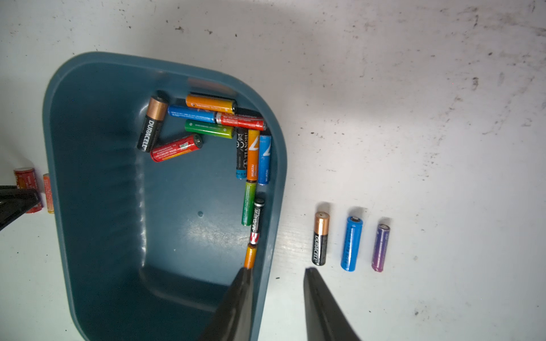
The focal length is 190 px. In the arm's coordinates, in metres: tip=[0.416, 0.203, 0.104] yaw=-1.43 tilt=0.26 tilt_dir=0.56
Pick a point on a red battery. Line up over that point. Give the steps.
Red battery: at (190, 143)
Spot straight below the gripper: (279, 241)
Gap right in the image: about -0.083 m
Gap up in the image: about 0.052 m
Image right, in the arm's axes = (cos(yaw), sin(yaw)) = (cos(-1.43), sin(-1.43)) = (0.140, -0.990)
Image up, in the arm's axes = (-sin(yaw), cos(yaw)) = (0.990, 0.140)
Move = gap right * image right + gap up * image up = -0.083 * (0.140, -0.990) + 0.052 * (0.990, 0.140) = (0.040, 0.089) m
Goal = tip + move = (0.416, 0.203) + (0.040, 0.089) = (0.456, 0.292) m
Distance to move = sqrt(0.040^2 + 0.089^2) = 0.098 m
Already lined up (within 0.02 m)? 0.098 >= 0.02, so no
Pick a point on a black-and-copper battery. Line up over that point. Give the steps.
Black-and-copper battery: at (321, 217)
Spot straight below the gripper: (279, 241)
Gap right in the image: about 0.034 m
Gap up in the image: about -0.008 m, after correcting for the viewing angle (in raw pixels, the point is above the landing spot)
Image right, in the arm's axes = (cos(yaw), sin(yaw)) = (cos(-1.43), sin(-1.43)) = (0.140, -0.990)
Image up, in the arm's axes = (-sin(yaw), cos(yaw)) = (0.990, 0.140)
Move = gap right * image right + gap up * image up = 0.034 * (0.140, -0.990) + (-0.008) * (0.990, 0.140) = (-0.003, -0.035) m
Goal = tip + move = (0.416, 0.203) + (-0.003, -0.035) = (0.413, 0.168) m
Distance to move = sqrt((-0.003)^2 + (-0.035)^2) = 0.035 m
Already lined up (within 0.02 m)? 0.035 >= 0.02, so no
